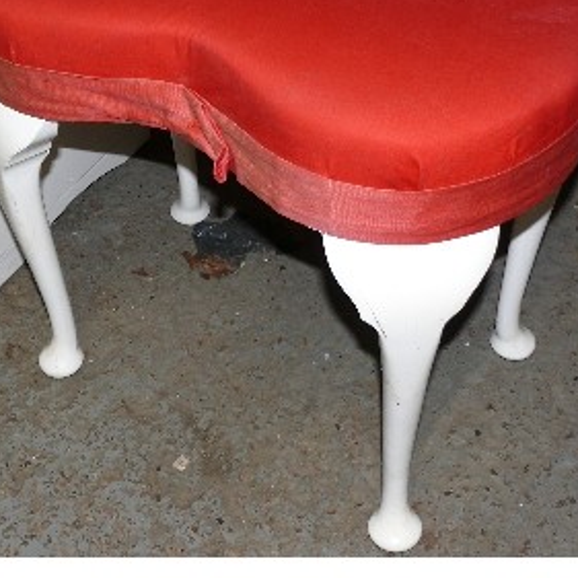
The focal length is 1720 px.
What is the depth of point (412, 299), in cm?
137.0
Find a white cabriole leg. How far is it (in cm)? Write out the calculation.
Location: (406, 346)
Endpoints: (389, 548), (414, 247)
Apparent span = √((414 − 389)² + (548 − 247)²) = 302 px
Real span ≈ 24.2 cm
Distance = focal length × real span / apparent span = 1720 × 24.2 / 302 = 137.8 cm
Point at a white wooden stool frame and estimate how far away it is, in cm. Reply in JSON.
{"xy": [358, 270], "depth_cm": 136.8}
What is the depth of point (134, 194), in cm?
203.6
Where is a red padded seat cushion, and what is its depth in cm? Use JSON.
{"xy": [301, 38], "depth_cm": 137.6}
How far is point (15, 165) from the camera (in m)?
1.599
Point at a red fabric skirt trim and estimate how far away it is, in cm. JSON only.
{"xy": [282, 171], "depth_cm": 136.9}
